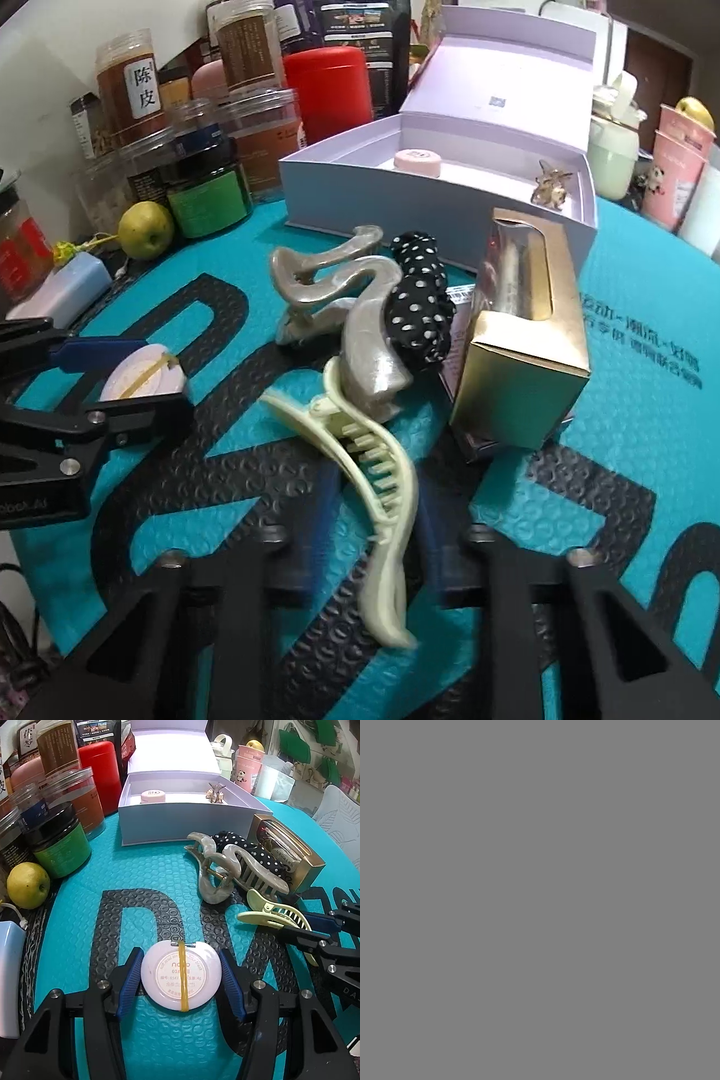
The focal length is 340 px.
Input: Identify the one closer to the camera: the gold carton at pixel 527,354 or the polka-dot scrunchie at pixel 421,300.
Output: The gold carton
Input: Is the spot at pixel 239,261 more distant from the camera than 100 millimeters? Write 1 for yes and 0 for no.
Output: 1
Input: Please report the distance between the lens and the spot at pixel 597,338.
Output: 167 millimeters
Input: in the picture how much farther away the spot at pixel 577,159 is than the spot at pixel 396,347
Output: 139 millimeters
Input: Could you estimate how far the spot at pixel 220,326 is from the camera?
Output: 188 millimeters
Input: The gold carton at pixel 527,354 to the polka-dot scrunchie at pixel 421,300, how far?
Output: 62 millimeters
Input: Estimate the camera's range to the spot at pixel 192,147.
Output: 266 millimeters
